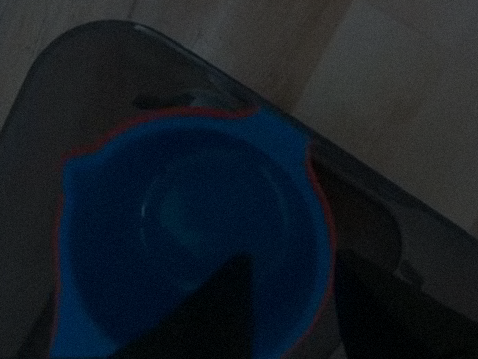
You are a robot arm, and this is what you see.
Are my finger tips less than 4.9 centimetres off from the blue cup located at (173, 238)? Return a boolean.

False

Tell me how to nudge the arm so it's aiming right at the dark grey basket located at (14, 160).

11.6 centimetres to the left, then 0.2 centimetres up.

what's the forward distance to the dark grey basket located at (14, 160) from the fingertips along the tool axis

9.2 centimetres.

